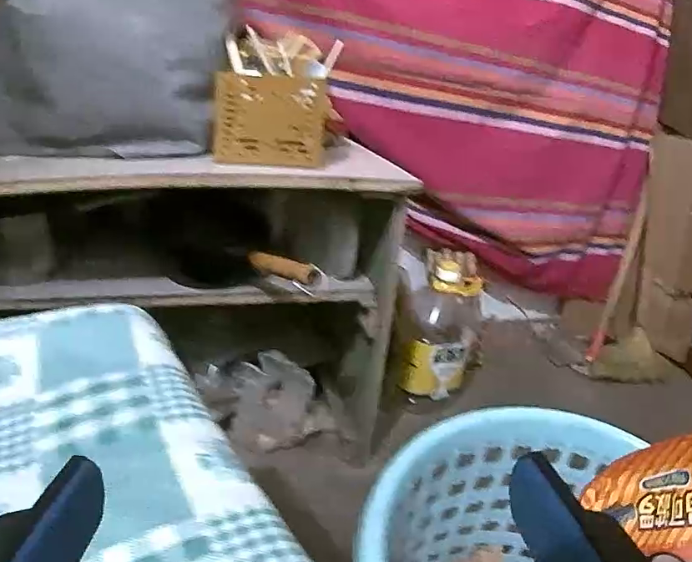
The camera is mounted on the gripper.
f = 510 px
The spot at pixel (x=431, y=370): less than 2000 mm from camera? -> yes
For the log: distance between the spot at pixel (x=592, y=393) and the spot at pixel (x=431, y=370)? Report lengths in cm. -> about 55.0 cm
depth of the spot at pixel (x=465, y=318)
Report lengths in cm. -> about 112.2 cm
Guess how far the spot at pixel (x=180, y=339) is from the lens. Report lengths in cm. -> about 96.6 cm
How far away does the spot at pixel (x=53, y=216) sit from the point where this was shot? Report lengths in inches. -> about 29.6 in
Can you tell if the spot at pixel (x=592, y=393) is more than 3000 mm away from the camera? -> no
